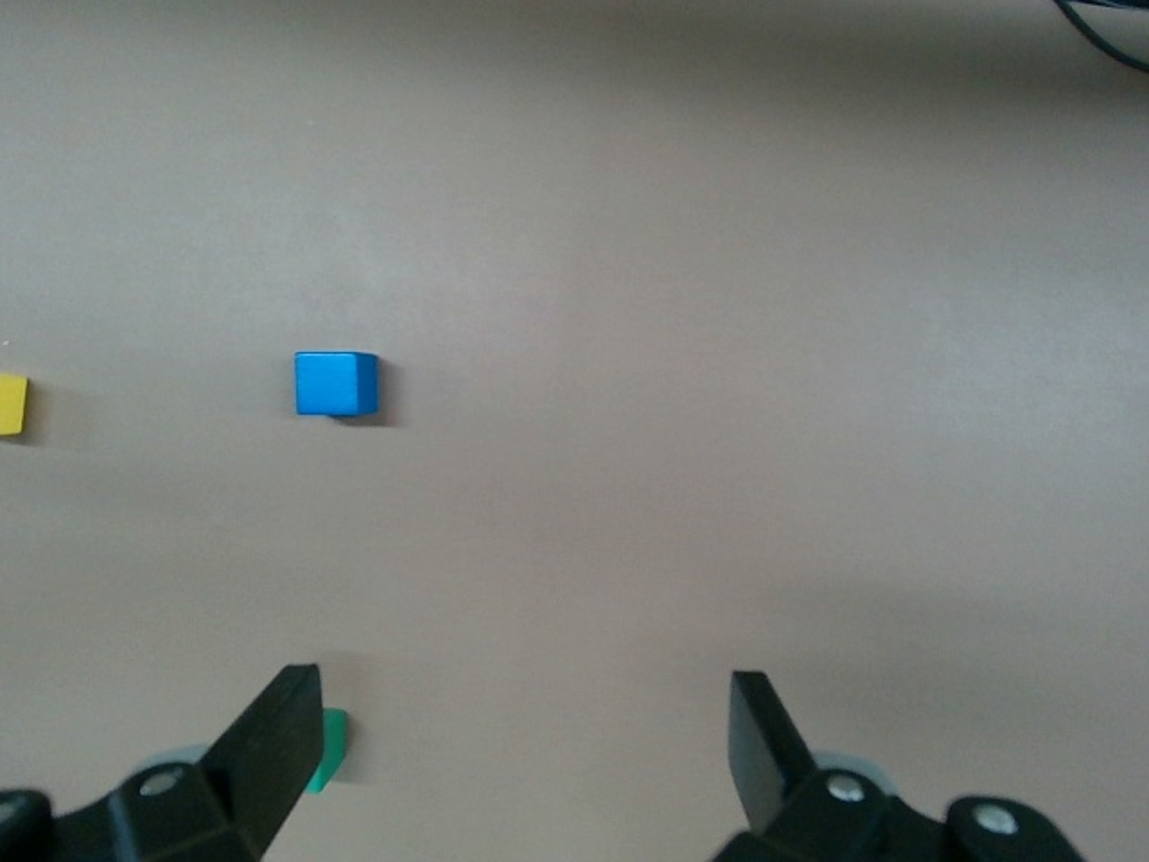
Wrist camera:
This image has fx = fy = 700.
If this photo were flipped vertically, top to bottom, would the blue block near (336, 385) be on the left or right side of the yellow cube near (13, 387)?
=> Right.
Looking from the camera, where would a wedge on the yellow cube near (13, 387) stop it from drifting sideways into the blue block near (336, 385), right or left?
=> Right.
